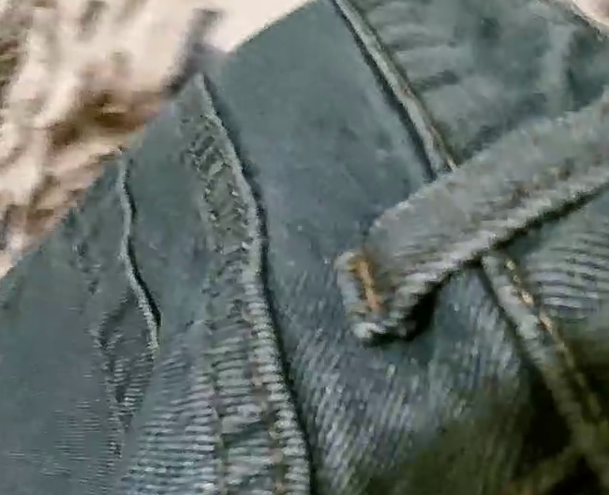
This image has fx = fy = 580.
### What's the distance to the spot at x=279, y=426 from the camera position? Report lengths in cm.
8.8 cm

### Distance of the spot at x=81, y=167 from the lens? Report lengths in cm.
30.7 cm

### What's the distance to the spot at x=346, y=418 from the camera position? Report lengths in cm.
8.7 cm

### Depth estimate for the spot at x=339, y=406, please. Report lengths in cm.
8.9 cm

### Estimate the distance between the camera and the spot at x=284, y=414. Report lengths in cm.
9.0 cm

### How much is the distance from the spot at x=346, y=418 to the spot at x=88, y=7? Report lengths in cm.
34.6 cm

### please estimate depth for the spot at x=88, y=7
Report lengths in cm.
34.2 cm

